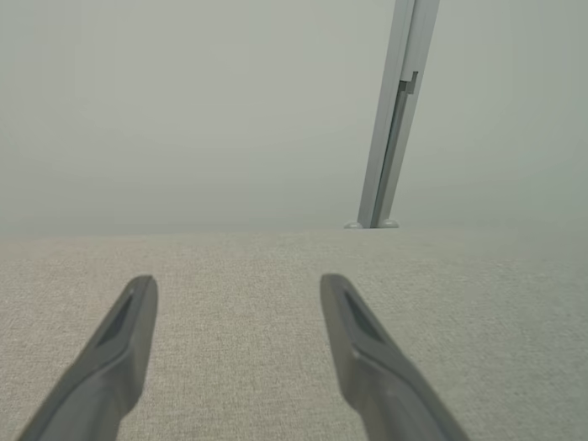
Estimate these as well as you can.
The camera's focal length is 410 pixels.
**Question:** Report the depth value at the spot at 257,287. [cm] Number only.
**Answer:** 33.9

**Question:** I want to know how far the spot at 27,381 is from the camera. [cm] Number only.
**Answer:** 22.7

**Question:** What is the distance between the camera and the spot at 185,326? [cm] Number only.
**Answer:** 28.4

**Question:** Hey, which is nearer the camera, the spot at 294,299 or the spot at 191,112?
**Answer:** spot at 294,299

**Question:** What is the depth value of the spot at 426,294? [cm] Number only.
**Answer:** 34.8

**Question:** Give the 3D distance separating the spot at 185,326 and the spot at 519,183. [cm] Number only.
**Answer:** 77.5

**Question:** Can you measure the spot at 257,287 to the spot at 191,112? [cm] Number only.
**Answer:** 42.1

